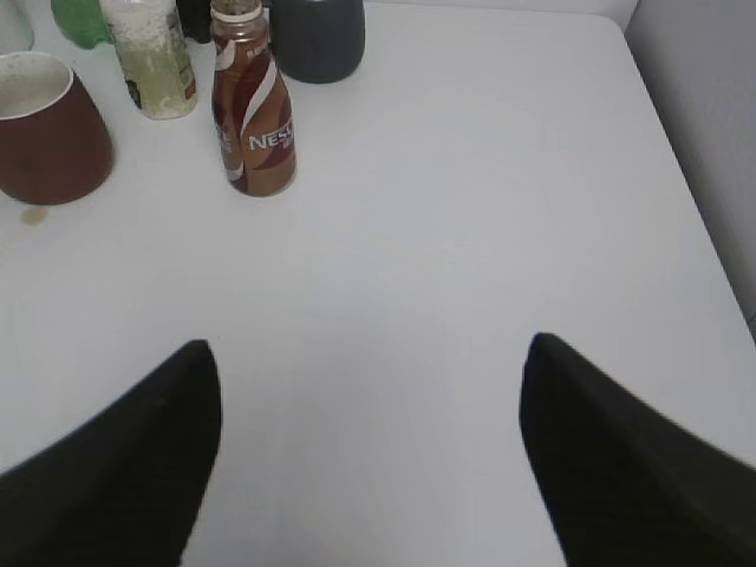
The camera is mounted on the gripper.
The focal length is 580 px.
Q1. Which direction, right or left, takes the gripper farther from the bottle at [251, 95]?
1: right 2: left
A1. 1

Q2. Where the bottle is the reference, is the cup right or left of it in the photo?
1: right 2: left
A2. 2

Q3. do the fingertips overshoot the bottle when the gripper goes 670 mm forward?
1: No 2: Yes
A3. 2

